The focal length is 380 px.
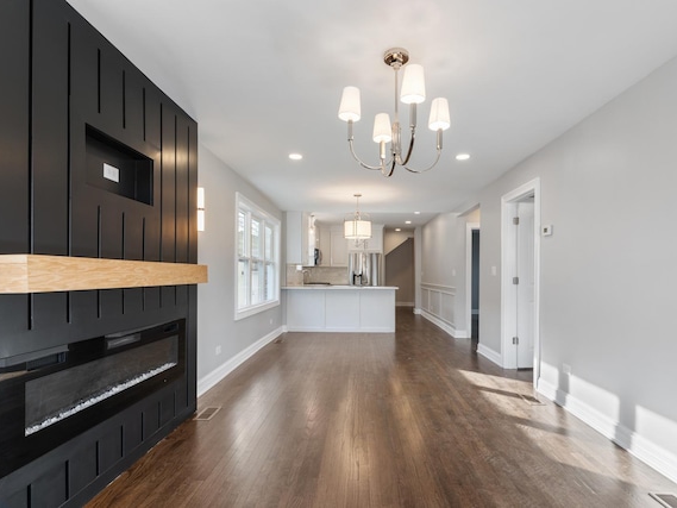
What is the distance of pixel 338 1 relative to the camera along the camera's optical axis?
66.6 inches

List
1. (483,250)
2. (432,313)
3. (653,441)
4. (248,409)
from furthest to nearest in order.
1. (432,313)
2. (483,250)
3. (248,409)
4. (653,441)

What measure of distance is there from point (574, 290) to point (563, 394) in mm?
926

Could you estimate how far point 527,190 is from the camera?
154 inches

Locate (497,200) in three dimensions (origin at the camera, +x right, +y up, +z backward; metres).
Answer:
(2.07, 0.69, -4.78)

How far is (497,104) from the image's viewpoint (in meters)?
2.66

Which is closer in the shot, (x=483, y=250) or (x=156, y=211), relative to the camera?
(x=156, y=211)

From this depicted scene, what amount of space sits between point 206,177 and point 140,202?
4.69 ft

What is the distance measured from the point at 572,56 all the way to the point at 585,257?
5.08 feet

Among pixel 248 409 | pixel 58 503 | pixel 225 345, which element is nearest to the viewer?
pixel 58 503

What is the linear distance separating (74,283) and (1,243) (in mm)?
302

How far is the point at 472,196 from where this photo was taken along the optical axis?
582 centimetres

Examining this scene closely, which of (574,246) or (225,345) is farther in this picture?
(225,345)

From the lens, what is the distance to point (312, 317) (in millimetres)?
7428

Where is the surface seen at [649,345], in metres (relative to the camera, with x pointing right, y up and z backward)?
(1.92, -0.57, -2.24)

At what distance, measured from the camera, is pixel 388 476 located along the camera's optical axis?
2145 mm

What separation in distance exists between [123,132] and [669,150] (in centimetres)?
315

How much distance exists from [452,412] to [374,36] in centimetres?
282

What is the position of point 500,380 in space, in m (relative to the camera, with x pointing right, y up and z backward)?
(1.77, -1.38, -4.03)

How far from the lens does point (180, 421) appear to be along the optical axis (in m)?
2.90

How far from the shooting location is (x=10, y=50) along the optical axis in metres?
1.55

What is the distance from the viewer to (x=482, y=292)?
5366 mm
